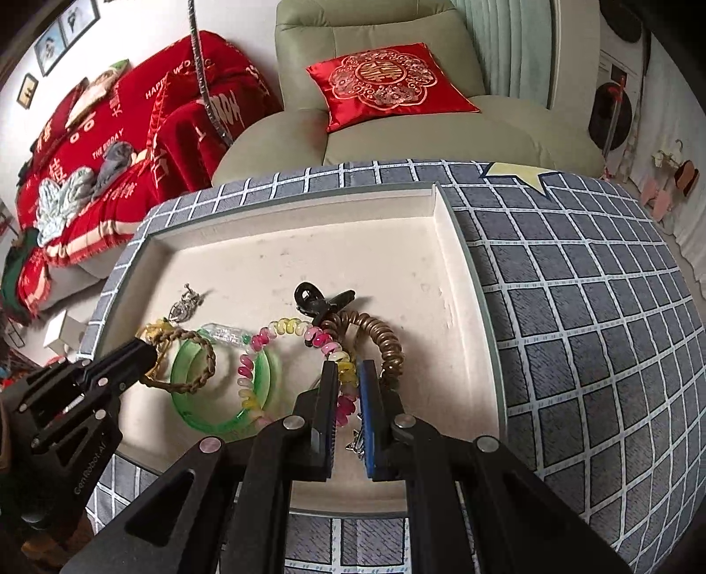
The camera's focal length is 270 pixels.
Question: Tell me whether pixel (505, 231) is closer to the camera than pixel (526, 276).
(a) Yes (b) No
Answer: (b) No

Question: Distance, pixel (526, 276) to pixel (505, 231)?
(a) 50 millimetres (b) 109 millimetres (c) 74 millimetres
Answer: (a) 50 millimetres

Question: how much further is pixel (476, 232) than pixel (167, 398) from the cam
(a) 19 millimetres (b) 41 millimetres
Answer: (b) 41 millimetres

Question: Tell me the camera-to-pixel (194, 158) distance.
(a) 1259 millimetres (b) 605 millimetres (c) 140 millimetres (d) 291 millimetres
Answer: (b) 605 millimetres

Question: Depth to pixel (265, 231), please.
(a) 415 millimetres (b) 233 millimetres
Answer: (b) 233 millimetres

